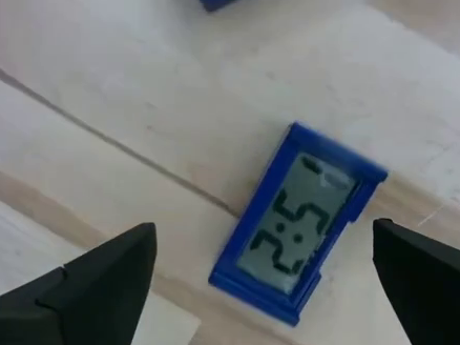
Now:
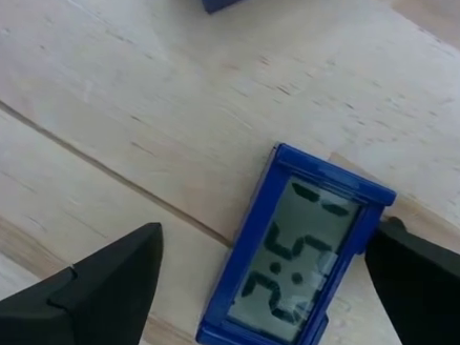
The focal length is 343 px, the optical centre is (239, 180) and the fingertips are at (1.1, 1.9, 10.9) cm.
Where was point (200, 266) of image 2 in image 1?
[208, 231]
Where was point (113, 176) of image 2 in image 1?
[132, 155]
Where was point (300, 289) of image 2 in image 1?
[300, 248]
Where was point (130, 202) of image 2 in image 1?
[147, 177]
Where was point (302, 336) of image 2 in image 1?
[298, 287]
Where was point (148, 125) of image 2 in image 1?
[161, 110]
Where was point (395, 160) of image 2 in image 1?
[373, 135]
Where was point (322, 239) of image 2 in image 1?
[322, 207]
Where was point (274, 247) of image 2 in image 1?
[281, 210]
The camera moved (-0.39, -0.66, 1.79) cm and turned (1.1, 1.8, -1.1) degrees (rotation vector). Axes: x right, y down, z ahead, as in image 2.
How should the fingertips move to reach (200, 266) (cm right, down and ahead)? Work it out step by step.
Same point in image 1: (208, 231)
Lens distortion: small
Corrected for the turn = (208, 231) rotated by (-1.1, -1.8, 1.1) degrees = (196, 237)
Disparity in y = 237 - 266 = -29 px
Pixels from centre = 237 - 180 = 57 px
Depth = (focal length * move down - pixels from centre * move ahead) / disparity = (343 * (-0.66) - 57 * 1.79) / (-29) = (-226.38 - 102.03) / (-29) = -328.41 / (-29) = 11.3 cm
Right of the camera = (x - centre x) * depth / focal length = (200 - 239) * 11.3 / 343 = -1.3 cm
Down from the camera = (y - centre y) * depth / focal length = (266 - 180) * 11.3 / 343 = 2.8 cm
Offset = (right, down, depth) - fingertips = (-1.3, 2.8, 11.3) - (1.1, 1.9, 10.9) = (-2.4, 0.9, 0.4) cm
Would closing now pinch that exact spot? maybe
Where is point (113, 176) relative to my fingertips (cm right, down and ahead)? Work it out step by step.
Same point in image 1: (132, 155)
Lens distortion: small
Corrected for the turn = (132, 155) rotated by (-1.1, -1.8, 1.1) degrees = (121, 159)
Disparity in y = 159 - 176 = -17 px
Pixels from centre = 159 - 180 = -21 px
Depth = (focal length * move down - pixels from centre * move ahead) / disparity = (343 * (-0.66) - (-21) * 1.79) / (-17) = (-226.38 - (-37.59)) / (-17) = -188.79 / (-17) = 11.1 cm
Right of the camera = (x - centre x) * depth / focal length = (113 - 239) * 11.1 / 343 = -4.1 cm
Down from the camera = (y - centre y) * depth / focal length = (176 - 180) * 11.1 / 343 = -0.1 cm
Offset = (right, down, depth) - fingertips = (-4.1, -0.1, 11.1) - (1.1, 1.9, 10.9) = (-5.2, -2.0, 0.2) cm
Would closing now pinch that exact spot? no
